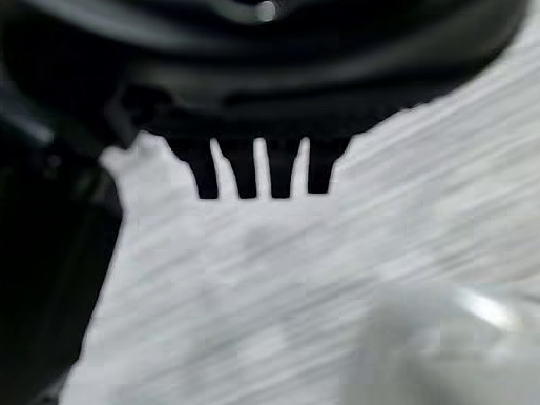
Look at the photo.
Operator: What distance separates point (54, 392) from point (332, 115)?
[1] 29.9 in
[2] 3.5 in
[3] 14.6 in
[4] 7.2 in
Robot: 2
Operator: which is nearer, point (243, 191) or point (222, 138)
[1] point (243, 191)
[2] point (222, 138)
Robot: 2
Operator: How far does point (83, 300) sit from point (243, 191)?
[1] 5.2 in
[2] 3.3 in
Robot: 2
